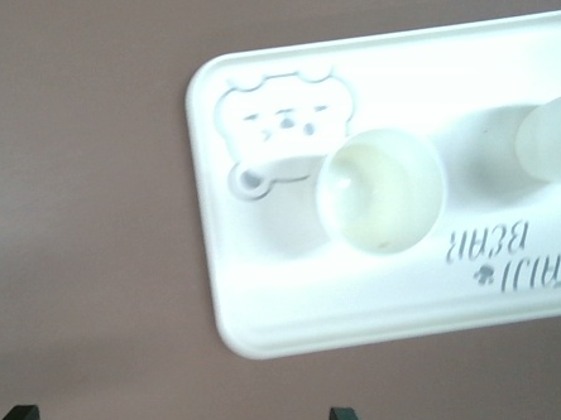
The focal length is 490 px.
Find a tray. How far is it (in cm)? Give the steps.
Position in the image: (518, 249)
Opposite edges: (393, 34), (433, 333)
Size in the image = √((433 - 393)² + (333 - 34)²) = 302 px
True size ≈ 22.4 cm
Depth = focal length · true size / size in the image = 490 · 22.4 / 302 = 36.3 cm
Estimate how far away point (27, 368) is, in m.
0.373
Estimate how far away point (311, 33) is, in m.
0.352
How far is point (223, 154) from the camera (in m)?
0.357
